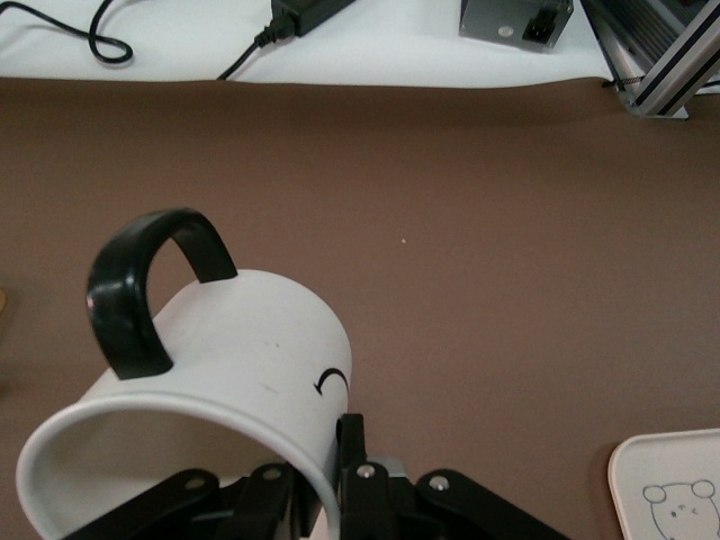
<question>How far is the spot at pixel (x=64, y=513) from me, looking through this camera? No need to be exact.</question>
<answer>13 centimetres</answer>
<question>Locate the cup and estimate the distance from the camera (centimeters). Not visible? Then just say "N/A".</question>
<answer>(x=242, y=354), 13 centimetres</answer>
